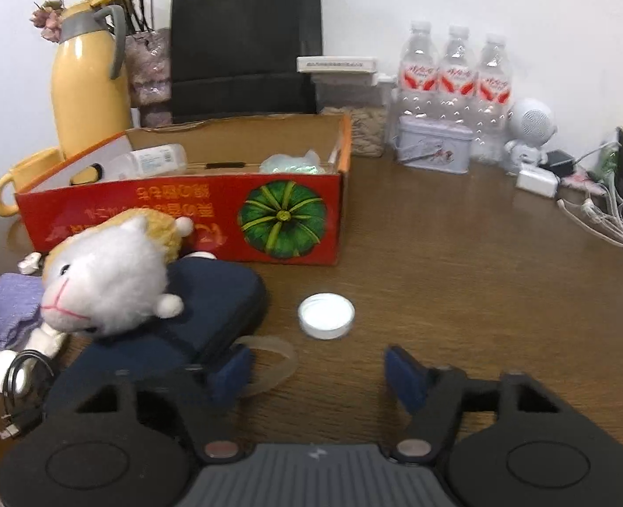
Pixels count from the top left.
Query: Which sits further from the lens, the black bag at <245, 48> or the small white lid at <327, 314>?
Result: the black bag
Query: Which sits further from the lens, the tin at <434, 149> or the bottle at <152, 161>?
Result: the tin
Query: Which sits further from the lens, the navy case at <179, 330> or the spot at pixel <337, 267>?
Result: the spot at pixel <337, 267>
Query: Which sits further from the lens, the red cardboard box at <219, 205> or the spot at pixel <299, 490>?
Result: the red cardboard box at <219, 205>
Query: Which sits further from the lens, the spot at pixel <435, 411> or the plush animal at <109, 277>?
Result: the plush animal at <109, 277>
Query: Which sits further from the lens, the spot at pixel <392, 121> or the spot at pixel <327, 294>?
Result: the spot at pixel <392, 121>
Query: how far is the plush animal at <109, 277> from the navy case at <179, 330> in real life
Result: 45 millimetres
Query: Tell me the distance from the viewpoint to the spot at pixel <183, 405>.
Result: 69 millimetres
